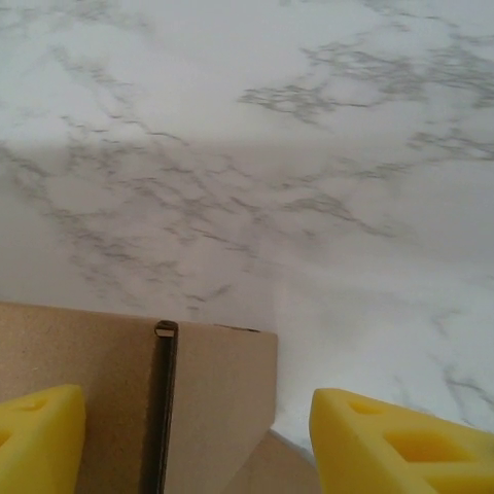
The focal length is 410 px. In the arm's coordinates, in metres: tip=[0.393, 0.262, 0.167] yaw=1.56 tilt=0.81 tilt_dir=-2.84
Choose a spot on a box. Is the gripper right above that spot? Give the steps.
Box: at (142, 448)
Where the gripper would land: (284, 396)
Offset right in the picture ≈ -0.013 m
Offset up in the picture ≈ -0.009 m
Picture right, in the arm's axes = (cos(yaw), sin(yaw)) = (cos(1.56), sin(1.56)) = (0.011, 1.000)
Picture up, in the arm's axes = (-sin(yaw), cos(yaw)) = (-1.000, 0.011)
Move = offset right * picture right + offset up * picture up = -0.013 * (0.011, 1.000) + (-0.009) * (-1.000, 0.011) = (0.009, -0.013) m
New position = tip + move = (0.393, 0.262) + (0.009, -0.013) = (0.402, 0.249) m
Length of the move = sqrt(0.009^2 + (-0.013)^2) = 0.016 m
Lined up (within 0.02 m)? 0.016 < 0.02, so yes
